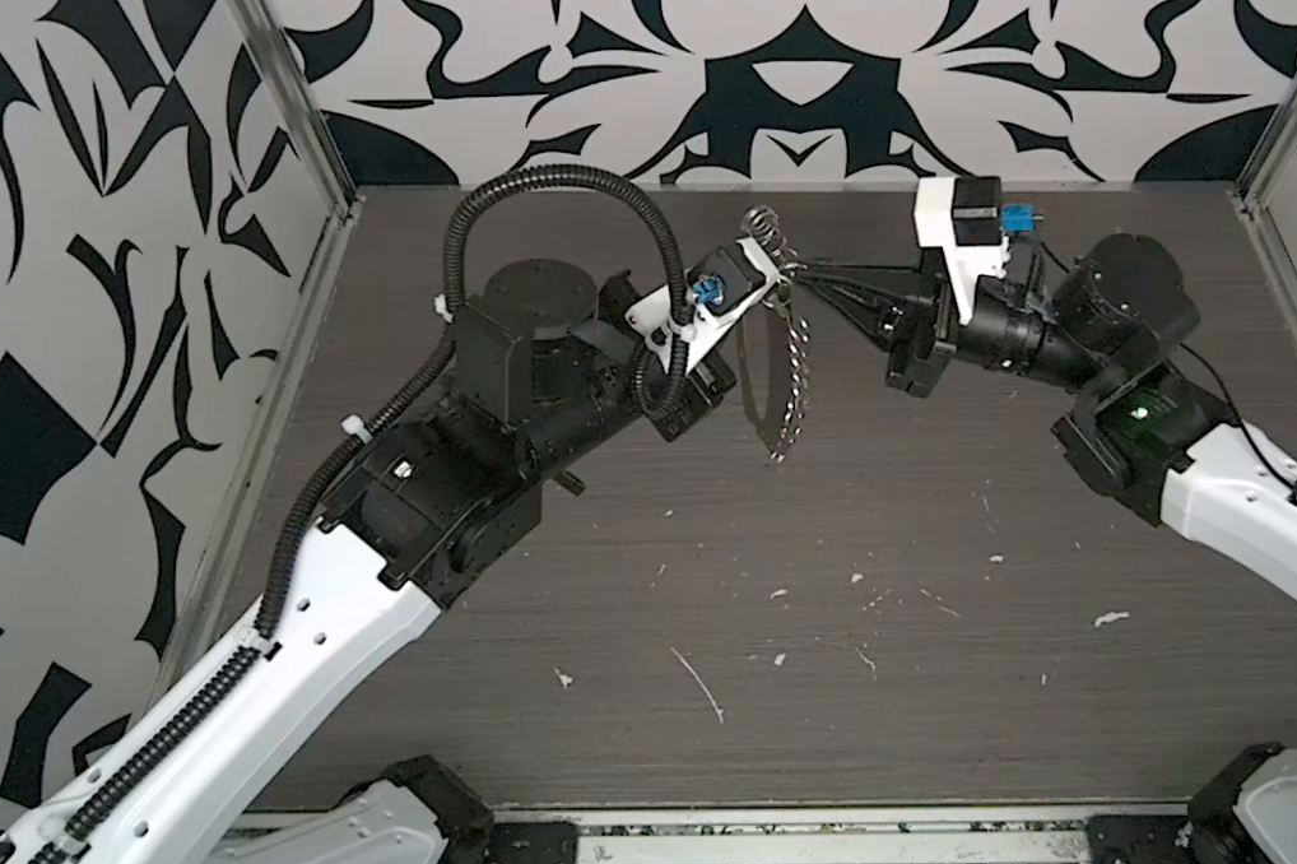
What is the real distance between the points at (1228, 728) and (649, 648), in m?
0.513
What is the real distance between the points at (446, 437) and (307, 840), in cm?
26.0
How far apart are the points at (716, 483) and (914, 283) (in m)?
0.455
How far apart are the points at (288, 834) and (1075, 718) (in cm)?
61.7
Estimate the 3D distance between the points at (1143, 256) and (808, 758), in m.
0.526
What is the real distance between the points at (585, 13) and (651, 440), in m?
0.632
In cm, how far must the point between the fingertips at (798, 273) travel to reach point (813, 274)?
1.3
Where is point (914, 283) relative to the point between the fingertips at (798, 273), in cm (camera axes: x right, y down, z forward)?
6.9, 0.7, -3.3
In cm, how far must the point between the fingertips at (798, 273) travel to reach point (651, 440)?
14.2
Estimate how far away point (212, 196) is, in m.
1.000
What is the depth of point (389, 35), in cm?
109.3
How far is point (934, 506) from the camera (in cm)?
96.0
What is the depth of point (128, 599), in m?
0.735
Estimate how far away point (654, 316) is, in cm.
57.8
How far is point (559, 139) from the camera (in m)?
1.215
